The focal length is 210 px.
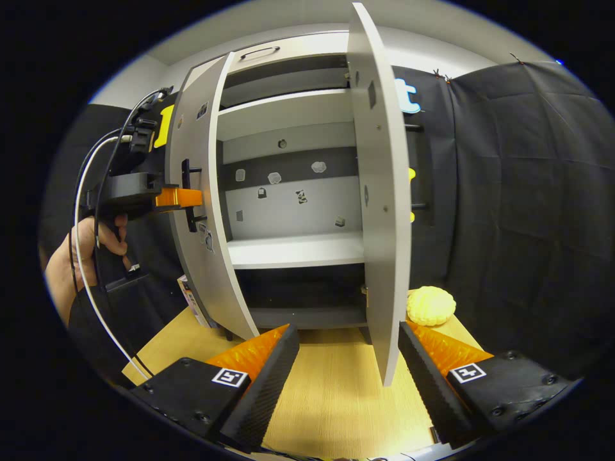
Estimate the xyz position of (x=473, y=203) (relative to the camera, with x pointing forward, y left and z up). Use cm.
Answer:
(68.6, -72.8, 14.8)

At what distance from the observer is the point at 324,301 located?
1.886 feet

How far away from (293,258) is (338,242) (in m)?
0.153

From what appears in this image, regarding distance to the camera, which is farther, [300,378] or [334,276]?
[334,276]

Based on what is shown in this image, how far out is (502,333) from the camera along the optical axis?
0.461 m

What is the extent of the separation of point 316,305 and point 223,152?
68.8 cm

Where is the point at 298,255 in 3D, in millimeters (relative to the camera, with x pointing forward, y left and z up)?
(492, 23, -69)

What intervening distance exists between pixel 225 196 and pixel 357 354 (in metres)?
0.730

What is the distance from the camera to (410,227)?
0.519 ft

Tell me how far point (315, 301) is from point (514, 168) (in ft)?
3.159

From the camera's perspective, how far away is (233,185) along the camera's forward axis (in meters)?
0.702

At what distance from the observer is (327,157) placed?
2.087 ft

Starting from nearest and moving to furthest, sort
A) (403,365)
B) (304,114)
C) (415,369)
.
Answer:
(415,369)
(403,365)
(304,114)

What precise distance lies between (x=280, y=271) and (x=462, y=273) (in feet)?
2.723

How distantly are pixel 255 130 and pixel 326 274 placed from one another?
628 mm

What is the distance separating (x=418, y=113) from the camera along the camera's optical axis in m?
0.702

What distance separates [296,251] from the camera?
0.524 metres

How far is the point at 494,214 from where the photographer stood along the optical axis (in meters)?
0.592

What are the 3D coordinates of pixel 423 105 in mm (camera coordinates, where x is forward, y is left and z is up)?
(691, -511, 696)

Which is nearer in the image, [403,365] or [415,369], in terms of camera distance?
[415,369]

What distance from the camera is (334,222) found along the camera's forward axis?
2.231 feet

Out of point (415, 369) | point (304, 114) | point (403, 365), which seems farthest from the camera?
point (304, 114)
